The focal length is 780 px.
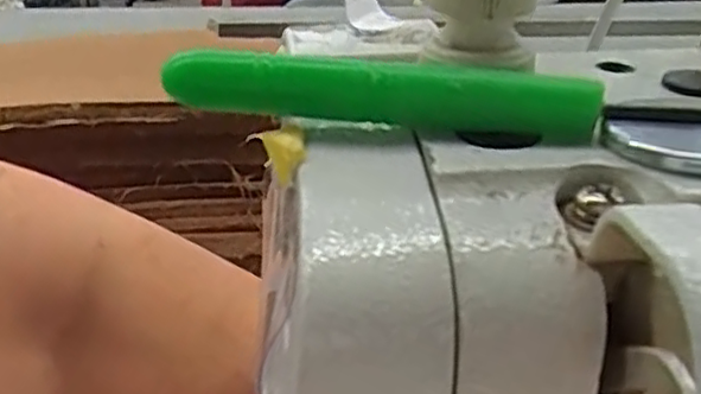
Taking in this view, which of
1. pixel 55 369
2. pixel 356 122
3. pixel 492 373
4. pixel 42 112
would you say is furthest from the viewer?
pixel 42 112

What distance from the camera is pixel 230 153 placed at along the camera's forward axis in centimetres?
54.3

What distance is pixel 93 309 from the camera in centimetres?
25.9

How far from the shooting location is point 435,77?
112 millimetres

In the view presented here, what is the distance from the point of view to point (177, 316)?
0.269 m

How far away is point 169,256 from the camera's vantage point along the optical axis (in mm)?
278

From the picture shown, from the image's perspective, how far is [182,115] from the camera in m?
0.541

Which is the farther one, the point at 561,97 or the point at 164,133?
the point at 164,133

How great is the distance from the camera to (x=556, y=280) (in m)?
0.095

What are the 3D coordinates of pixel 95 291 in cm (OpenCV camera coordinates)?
(-8.6, 3.2, 26.0)

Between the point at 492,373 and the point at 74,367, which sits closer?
the point at 492,373

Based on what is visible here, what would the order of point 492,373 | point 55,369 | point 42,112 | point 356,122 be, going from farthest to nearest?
point 42,112, point 55,369, point 356,122, point 492,373

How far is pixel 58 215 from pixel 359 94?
0.183 meters

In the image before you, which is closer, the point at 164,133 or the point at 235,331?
the point at 235,331

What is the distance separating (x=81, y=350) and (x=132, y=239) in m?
0.041

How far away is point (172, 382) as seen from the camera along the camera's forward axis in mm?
264

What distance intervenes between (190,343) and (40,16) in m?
1.329

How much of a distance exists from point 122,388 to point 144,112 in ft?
0.996

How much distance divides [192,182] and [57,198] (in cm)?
30.0

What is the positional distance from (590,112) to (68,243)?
0.649 feet

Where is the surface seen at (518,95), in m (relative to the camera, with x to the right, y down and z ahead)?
(0.024, -0.014, 0.111)

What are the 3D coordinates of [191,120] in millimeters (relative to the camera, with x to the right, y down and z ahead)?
(-111, -53, 542)

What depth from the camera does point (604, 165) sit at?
0.350ft
